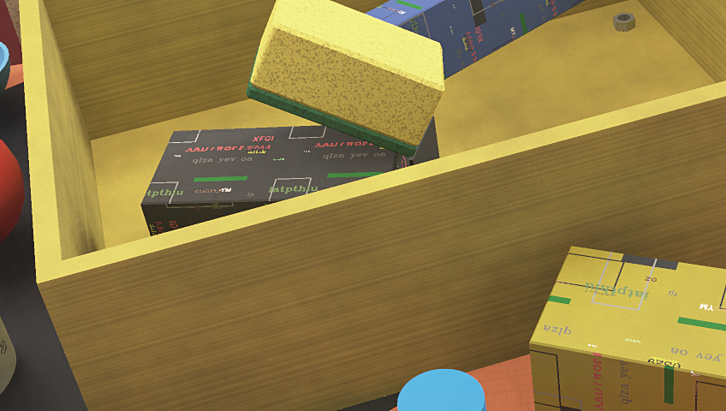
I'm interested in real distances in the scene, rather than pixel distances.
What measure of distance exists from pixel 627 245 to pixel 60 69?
0.355 m

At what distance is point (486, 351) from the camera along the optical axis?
600 millimetres

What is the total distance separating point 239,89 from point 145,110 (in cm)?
6.2

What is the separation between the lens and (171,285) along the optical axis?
531mm

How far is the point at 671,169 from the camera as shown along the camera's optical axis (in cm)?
56.4

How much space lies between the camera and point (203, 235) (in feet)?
1.716

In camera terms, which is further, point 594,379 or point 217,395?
point 217,395

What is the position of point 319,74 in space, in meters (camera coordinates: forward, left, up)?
(0.590, 0.020, 0.062)

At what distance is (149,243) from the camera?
1.719 feet

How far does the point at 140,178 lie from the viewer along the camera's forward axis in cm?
77.1

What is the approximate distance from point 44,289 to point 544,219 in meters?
0.219

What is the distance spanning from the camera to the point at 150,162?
78.4cm

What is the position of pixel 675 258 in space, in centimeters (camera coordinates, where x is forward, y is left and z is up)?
(59.6, -14.8, -2.5)

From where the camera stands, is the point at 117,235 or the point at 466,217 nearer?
the point at 466,217

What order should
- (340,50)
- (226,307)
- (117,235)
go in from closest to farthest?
(226,307) → (340,50) → (117,235)

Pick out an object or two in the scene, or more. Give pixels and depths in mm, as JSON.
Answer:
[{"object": "sponge", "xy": [348, 73], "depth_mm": 589}]

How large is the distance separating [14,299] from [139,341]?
0.605 ft

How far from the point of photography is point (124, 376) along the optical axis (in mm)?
553
